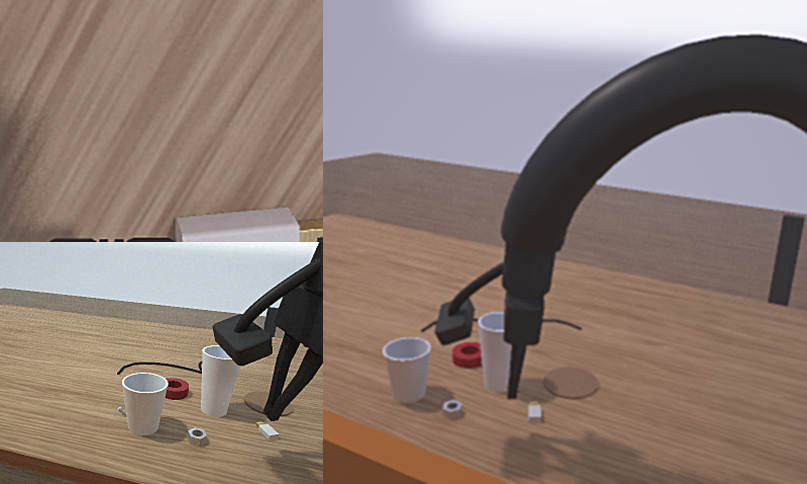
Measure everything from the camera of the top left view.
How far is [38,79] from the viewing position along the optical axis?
17.4cm

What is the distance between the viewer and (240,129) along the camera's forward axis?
0.186m

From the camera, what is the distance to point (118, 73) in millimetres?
177

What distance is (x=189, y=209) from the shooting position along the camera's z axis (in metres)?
0.193

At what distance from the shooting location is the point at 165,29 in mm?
174

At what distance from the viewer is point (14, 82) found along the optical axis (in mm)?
174
